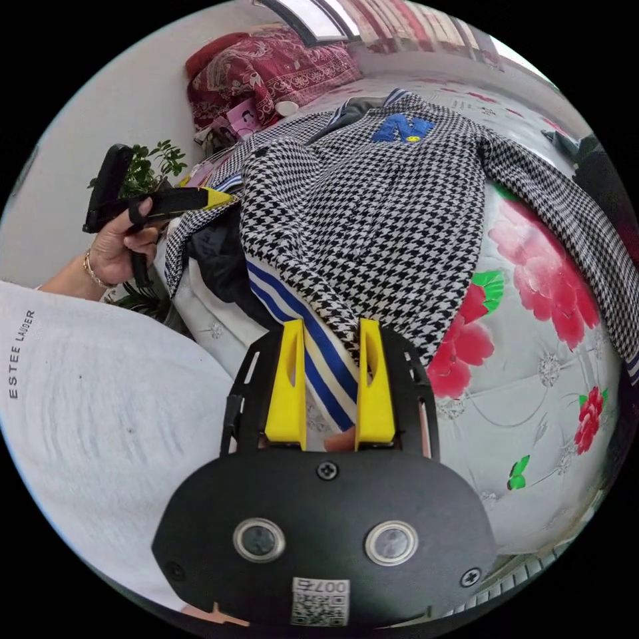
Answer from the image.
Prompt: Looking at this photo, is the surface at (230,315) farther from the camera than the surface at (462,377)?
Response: Yes

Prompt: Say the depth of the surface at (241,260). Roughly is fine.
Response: 253 millimetres

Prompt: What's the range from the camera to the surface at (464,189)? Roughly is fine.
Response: 152 millimetres

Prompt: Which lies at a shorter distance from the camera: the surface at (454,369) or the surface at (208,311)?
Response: The surface at (454,369)

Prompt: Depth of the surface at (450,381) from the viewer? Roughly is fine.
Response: 143 millimetres

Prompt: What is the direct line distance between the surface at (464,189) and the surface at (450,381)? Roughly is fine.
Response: 227 millimetres

